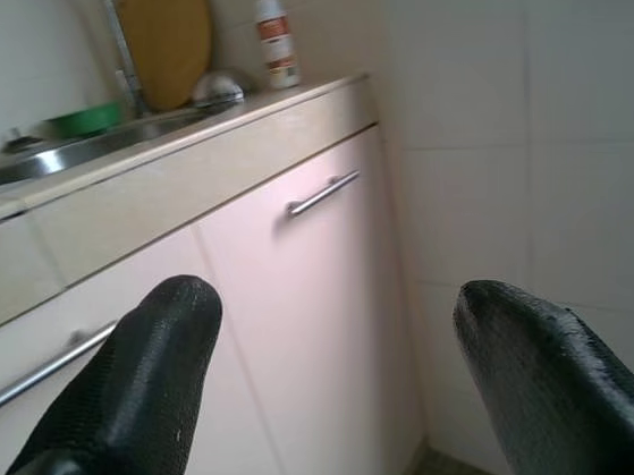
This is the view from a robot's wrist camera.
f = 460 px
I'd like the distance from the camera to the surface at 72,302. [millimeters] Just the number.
399
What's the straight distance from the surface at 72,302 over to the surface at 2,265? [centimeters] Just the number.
7
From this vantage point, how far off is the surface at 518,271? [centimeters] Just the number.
74
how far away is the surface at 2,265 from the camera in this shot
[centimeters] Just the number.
35
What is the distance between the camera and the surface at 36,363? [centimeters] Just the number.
38
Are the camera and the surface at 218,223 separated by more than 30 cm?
yes
